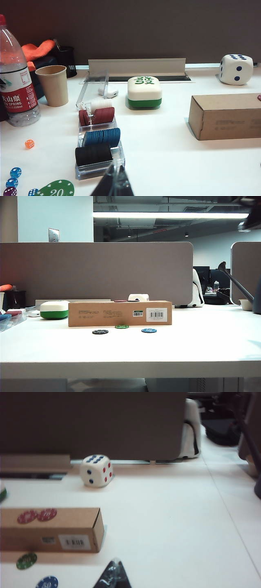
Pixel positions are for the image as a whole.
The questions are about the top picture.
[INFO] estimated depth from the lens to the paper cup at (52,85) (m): 0.46
